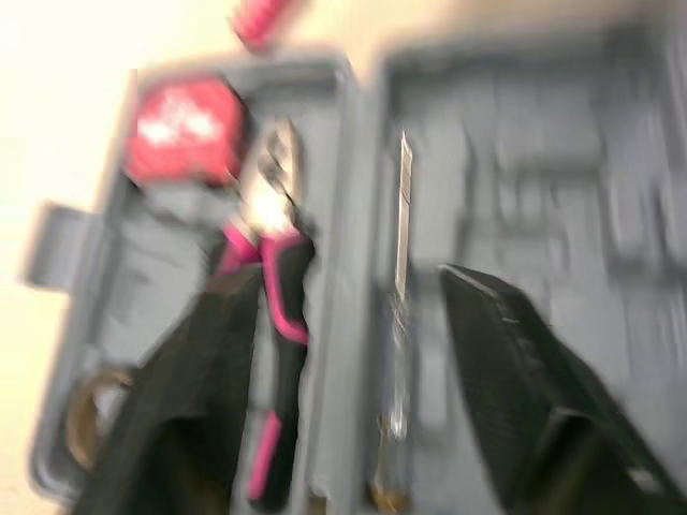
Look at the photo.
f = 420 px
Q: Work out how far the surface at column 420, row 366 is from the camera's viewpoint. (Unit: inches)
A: 6.0 inches or so.
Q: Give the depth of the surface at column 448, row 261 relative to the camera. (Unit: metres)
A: Close to 0.158 metres.
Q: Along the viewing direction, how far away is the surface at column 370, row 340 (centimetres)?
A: That's 15.4 centimetres.
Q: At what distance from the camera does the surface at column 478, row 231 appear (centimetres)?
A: The camera is 15.9 centimetres from the surface at column 478, row 231.
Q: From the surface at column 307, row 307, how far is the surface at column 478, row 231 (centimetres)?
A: About 7.2 centimetres, straight-line.
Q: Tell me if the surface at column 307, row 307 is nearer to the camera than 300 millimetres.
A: Yep
